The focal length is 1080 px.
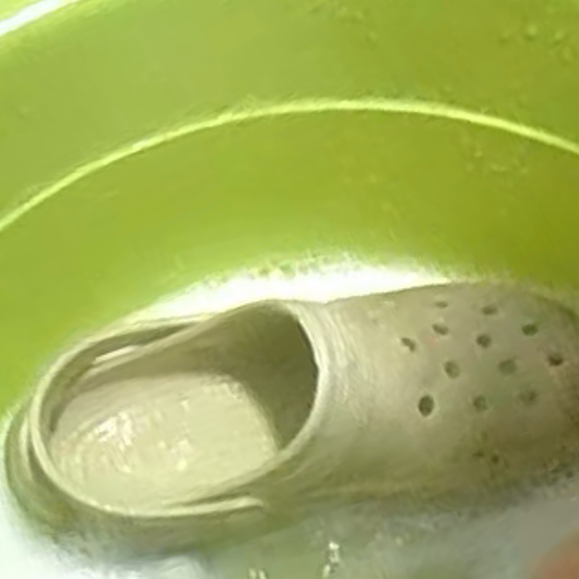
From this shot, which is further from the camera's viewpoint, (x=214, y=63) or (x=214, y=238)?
(x=214, y=238)

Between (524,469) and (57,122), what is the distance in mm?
238

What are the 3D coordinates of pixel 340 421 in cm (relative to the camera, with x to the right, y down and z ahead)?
(2.0, 5.1, 41.5)

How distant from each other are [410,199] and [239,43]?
0.351ft

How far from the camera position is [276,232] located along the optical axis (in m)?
0.52

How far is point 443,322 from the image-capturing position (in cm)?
47.1

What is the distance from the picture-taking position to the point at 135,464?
476mm

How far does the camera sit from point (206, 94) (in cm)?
46.3

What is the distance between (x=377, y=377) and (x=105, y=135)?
0.15m

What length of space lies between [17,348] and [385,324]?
6.68 inches

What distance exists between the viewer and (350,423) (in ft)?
1.37

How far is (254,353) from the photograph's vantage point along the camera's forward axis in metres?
0.50

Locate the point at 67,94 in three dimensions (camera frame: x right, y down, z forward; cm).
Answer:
(-8.7, -7.6, 43.9)

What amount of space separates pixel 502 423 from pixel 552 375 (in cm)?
3.1

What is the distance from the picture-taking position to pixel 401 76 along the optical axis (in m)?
0.47

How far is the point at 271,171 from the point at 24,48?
0.12 m

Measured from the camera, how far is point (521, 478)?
0.45 meters

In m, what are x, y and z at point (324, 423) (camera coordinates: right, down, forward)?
(0.013, 0.051, 0.412)

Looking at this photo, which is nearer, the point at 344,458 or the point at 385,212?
the point at 344,458

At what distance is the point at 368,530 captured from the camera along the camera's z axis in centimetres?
46.4
